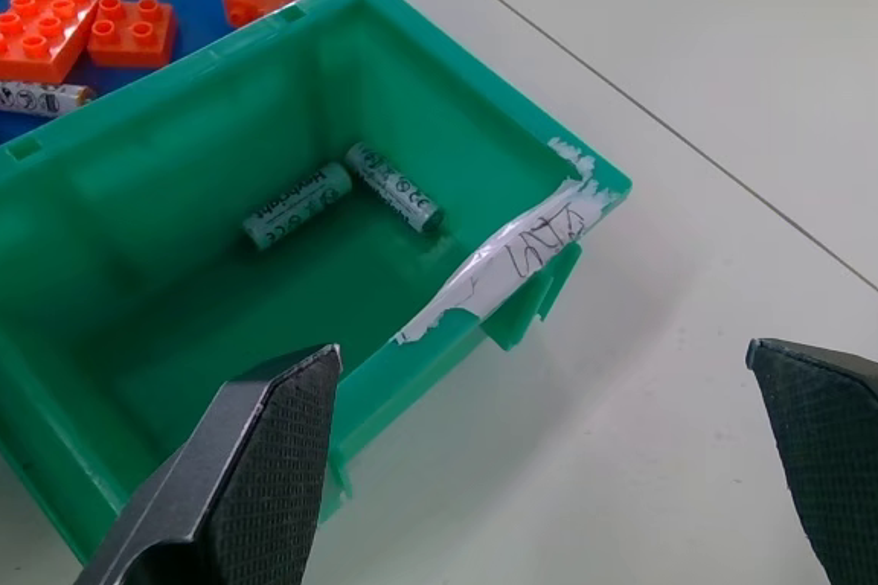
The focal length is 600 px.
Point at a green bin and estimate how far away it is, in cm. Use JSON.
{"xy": [110, 462], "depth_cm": 15.3}
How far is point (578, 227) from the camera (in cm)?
17.8
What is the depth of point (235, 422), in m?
0.069
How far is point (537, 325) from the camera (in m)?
0.246
